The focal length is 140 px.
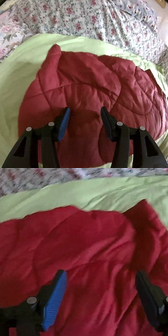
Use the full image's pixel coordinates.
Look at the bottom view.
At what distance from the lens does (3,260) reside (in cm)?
22.0

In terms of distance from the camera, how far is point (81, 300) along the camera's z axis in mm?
152

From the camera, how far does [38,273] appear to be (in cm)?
18.8

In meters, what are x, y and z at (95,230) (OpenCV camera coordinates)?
(0.017, -0.031, 0.202)

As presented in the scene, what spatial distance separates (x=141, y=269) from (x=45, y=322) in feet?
0.417

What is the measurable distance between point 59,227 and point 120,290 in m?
0.139

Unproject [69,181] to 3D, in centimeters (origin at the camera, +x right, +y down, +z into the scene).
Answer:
(-5.8, -24.8, 46.4)

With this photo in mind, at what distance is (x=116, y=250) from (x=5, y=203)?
54.6 centimetres

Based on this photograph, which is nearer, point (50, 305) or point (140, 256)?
point (50, 305)

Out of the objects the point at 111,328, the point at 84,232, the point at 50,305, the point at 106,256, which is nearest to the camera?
the point at 50,305

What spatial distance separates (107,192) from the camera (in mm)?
417

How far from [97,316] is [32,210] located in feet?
1.345

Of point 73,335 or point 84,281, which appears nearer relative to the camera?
point 73,335

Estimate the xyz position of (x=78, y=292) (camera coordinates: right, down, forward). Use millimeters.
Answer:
(-7, 46, 158)

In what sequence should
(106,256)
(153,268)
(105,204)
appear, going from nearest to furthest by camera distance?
(153,268) < (106,256) < (105,204)

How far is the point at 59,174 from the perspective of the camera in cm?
46.8

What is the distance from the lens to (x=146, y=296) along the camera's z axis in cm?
8.1

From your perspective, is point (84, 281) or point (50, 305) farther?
point (84, 281)

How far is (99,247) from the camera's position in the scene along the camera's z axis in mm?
185

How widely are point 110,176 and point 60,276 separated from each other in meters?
0.455

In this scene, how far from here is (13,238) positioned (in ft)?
0.843

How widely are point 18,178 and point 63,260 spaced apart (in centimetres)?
51.7

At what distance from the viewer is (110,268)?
167 mm
